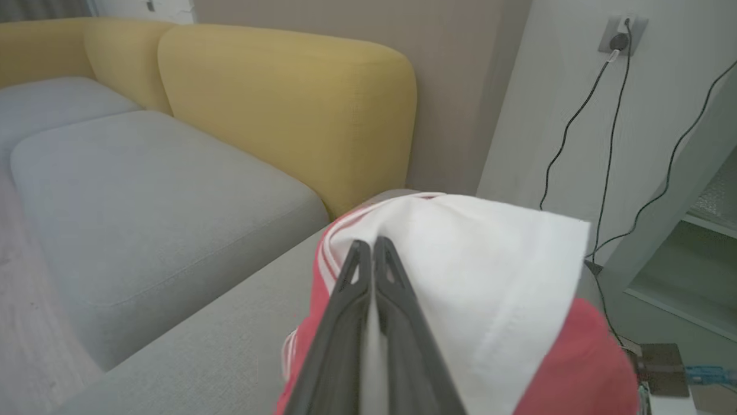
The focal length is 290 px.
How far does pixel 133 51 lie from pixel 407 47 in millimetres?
1416

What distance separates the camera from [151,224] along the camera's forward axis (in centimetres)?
61.1

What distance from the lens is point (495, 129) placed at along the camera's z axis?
0.913 meters

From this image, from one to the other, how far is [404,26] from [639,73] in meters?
0.600

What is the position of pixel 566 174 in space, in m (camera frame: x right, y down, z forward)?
(0.583, -0.096, 0.839)

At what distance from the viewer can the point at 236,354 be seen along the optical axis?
14.43 inches

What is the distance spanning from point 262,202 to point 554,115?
823 millimetres

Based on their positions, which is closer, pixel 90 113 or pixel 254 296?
pixel 254 296

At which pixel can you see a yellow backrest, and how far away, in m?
(289,107), 0.833 m

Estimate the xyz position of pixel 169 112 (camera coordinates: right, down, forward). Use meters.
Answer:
(-1.004, -0.479, 1.462)

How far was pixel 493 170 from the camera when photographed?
3.130 feet

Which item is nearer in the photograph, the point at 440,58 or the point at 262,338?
the point at 262,338

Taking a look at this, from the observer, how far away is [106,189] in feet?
2.344

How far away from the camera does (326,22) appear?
1.006 m

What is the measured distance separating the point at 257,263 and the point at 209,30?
1017mm

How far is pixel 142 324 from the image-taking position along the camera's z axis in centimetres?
50.2

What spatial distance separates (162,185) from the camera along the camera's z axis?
2.431 ft

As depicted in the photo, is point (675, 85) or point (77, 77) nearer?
point (675, 85)
